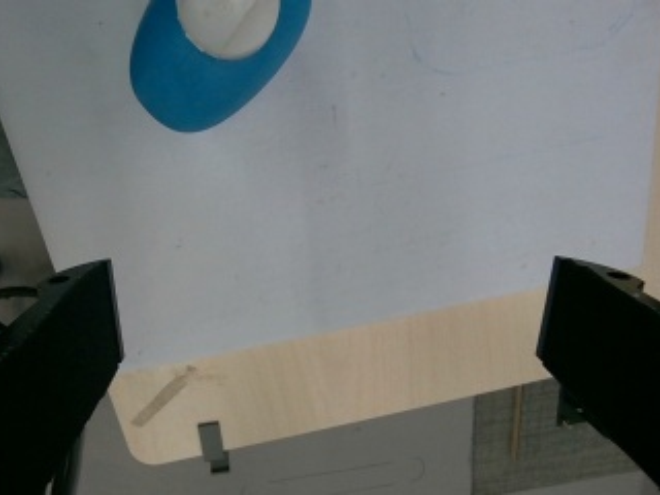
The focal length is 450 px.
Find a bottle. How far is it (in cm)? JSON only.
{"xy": [219, 56], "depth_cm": 15.3}
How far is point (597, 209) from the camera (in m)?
0.39
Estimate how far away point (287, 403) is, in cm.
41.9
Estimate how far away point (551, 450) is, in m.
1.36
